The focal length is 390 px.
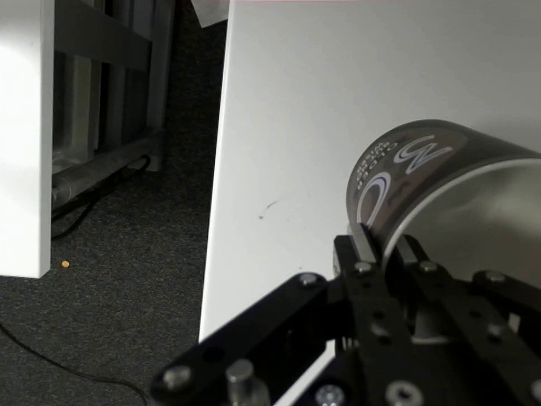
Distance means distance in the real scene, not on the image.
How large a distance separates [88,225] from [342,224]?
1.103 m

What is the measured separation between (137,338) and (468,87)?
133.2cm

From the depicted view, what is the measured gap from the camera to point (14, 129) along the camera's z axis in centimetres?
42.0

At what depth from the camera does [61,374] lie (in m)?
1.366

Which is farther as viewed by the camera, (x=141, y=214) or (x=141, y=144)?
(x=141, y=214)

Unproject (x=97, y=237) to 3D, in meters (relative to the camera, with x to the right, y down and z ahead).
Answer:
(-0.532, 0.106, 1.239)

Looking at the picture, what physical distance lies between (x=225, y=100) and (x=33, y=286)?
1264 mm

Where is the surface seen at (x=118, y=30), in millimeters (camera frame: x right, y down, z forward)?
(-296, -339, 780)

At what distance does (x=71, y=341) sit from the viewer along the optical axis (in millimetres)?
1334

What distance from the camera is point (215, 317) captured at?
32.8 centimetres

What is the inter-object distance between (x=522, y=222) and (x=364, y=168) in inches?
3.31

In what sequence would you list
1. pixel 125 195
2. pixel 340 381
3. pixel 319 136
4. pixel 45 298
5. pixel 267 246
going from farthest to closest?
pixel 45 298
pixel 125 195
pixel 267 246
pixel 319 136
pixel 340 381

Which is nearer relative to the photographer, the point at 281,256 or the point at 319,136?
the point at 319,136

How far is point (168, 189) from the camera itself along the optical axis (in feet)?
3.963

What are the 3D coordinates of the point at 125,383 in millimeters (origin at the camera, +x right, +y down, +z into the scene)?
(-501, 629, 1388)

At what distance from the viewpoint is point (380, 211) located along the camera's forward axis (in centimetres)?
15.7

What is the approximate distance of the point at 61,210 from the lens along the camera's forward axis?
2.775 feet

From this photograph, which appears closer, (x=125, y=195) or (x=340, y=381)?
(x=340, y=381)

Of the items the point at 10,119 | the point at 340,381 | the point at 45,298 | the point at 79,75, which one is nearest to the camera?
the point at 340,381

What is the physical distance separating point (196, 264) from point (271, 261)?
1.003 meters

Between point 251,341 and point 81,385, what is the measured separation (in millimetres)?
1557

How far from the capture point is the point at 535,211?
179mm

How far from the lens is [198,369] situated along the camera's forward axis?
8.6 cm
